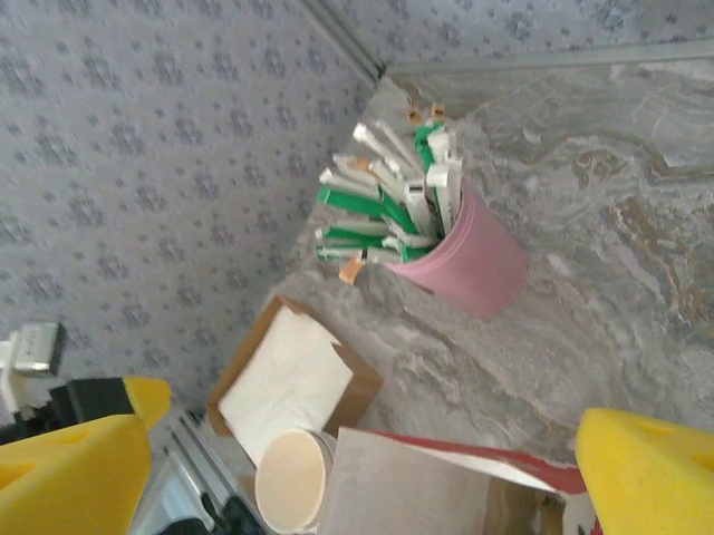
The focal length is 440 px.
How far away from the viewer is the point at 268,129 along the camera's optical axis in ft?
2.429

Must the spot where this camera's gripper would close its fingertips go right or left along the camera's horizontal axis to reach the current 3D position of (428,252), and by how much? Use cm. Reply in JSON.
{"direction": "right", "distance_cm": 6.2}

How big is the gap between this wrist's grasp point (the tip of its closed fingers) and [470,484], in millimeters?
300

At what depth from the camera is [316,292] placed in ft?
2.233

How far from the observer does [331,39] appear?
766mm

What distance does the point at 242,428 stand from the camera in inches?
24.70

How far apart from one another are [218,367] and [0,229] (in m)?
0.401

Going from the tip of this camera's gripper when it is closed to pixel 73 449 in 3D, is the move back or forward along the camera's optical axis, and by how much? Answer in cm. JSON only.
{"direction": "back", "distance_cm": 1.9}

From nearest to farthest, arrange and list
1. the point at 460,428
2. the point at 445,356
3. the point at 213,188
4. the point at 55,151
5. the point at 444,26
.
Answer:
1. the point at 460,428
2. the point at 445,356
3. the point at 55,151
4. the point at 444,26
5. the point at 213,188

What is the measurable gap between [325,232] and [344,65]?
546 mm

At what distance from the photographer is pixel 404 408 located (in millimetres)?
511

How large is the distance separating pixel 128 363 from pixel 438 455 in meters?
0.644

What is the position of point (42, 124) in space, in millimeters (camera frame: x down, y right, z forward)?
(-180, -394, 538)

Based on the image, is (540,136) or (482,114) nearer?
(540,136)

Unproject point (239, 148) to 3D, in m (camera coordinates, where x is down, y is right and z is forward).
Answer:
(-0.196, -0.196, 0.715)

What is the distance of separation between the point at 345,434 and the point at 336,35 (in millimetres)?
729

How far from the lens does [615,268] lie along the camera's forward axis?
42.4 cm

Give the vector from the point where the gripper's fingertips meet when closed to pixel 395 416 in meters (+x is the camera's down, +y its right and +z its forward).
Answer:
(0.140, 0.043, 0.420)

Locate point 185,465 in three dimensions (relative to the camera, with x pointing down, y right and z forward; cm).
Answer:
(32.9, -28.8, 72.0)

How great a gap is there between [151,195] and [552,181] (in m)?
0.552

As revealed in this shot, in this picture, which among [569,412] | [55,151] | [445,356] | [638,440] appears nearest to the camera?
[638,440]

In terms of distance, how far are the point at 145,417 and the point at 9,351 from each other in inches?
4.84

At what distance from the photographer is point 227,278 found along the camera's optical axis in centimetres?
76.6

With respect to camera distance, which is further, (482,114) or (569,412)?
(482,114)

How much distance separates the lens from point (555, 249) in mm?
469

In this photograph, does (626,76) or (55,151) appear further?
(55,151)

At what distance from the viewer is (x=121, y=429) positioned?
85 millimetres
